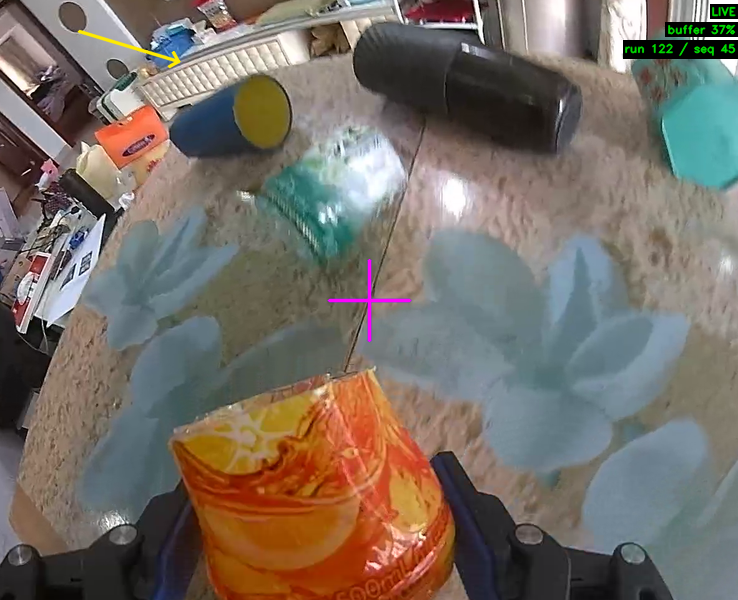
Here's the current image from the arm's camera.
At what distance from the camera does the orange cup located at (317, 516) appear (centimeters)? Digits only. 7
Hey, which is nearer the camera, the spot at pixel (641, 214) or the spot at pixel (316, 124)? spot at pixel (641, 214)
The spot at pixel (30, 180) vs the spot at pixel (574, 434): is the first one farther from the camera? yes
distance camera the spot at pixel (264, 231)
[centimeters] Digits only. 28
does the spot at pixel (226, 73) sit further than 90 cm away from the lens yes
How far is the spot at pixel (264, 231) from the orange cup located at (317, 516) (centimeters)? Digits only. 25
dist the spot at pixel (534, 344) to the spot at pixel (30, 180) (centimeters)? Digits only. 459
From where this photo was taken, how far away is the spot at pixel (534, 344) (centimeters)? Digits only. 19
